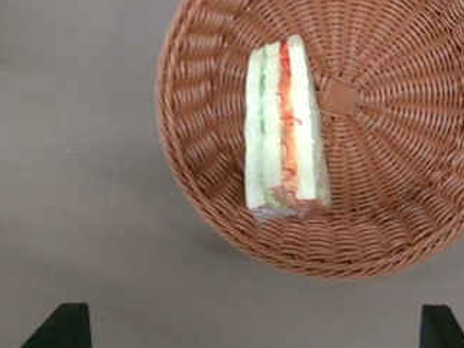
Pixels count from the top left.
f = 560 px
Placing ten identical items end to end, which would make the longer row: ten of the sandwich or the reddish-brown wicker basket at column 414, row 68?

the reddish-brown wicker basket

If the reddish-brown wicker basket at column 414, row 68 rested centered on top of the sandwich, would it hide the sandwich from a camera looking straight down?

yes

